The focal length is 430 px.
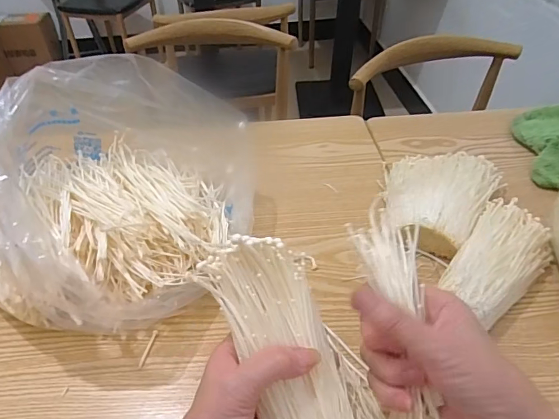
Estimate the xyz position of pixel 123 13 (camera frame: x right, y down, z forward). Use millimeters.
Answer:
(-757, -952, 2026)

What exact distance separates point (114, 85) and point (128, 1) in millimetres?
1893

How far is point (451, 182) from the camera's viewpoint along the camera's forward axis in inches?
18.15

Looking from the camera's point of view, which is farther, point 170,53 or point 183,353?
point 170,53

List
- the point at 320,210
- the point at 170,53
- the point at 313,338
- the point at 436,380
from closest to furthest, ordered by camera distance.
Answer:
the point at 436,380
the point at 313,338
the point at 320,210
the point at 170,53

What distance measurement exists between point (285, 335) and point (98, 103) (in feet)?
1.00

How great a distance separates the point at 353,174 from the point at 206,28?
0.65 m

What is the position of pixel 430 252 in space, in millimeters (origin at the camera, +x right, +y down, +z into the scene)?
(151, 44, 447)

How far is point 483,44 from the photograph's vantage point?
39.27 inches

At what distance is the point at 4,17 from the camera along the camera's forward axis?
2076 mm

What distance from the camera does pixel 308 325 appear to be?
287 millimetres

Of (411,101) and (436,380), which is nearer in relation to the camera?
(436,380)

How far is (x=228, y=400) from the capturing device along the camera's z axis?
24.5cm

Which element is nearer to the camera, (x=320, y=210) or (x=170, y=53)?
(x=320, y=210)

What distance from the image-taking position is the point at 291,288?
29.1cm

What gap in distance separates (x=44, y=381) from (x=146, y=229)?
152 millimetres

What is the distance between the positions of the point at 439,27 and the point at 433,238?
1502 mm

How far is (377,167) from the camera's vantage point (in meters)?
0.56

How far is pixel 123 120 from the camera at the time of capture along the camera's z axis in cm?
44.9

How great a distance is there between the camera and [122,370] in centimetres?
35.5

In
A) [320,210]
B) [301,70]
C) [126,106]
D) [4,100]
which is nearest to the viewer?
[4,100]

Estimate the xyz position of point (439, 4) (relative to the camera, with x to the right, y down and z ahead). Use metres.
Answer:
(0.587, -0.757, 1.643)

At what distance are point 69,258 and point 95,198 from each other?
67 millimetres
